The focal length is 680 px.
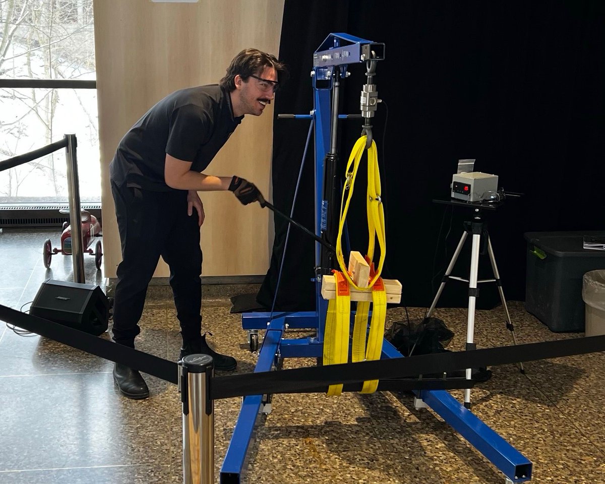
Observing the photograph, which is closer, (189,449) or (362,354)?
(189,449)

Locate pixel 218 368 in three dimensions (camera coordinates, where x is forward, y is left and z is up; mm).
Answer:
(3109, 382, -578)

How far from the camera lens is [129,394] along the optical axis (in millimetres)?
2793

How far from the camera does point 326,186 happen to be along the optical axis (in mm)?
2799

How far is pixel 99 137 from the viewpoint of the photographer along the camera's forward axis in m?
3.81

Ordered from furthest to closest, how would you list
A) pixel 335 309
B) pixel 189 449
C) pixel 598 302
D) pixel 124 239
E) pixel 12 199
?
pixel 12 199 > pixel 598 302 > pixel 124 239 > pixel 335 309 > pixel 189 449

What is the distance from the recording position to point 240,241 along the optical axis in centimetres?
409

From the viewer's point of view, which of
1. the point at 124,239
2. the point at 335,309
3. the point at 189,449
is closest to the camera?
the point at 189,449

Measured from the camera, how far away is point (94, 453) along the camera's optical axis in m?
2.39

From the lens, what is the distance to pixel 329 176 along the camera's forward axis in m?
2.78

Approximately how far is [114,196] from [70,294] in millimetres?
806

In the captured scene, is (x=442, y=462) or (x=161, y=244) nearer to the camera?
(x=442, y=462)

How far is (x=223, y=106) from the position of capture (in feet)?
8.89

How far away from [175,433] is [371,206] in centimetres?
111

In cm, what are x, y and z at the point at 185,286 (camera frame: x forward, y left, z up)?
(304, 52, -20)

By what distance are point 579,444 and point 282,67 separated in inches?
72.0

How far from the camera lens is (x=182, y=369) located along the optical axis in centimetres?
144

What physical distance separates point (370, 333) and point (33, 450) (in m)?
1.26

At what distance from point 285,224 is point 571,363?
1644 mm

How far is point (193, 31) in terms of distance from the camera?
3.75 meters

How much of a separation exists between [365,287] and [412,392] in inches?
31.4

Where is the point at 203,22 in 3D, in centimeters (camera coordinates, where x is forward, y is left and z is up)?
(375, 54, 120)

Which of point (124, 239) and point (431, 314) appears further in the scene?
point (431, 314)
